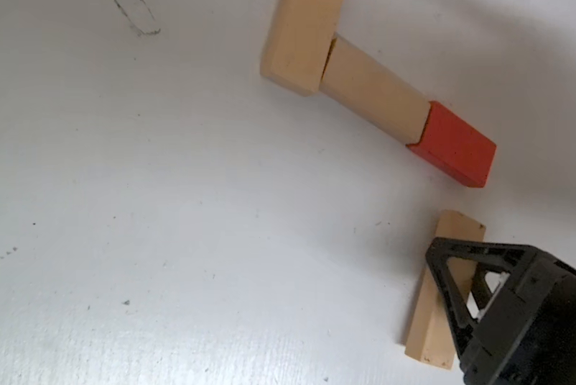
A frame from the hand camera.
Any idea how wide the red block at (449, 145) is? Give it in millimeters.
34
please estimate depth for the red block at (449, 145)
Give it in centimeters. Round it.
30
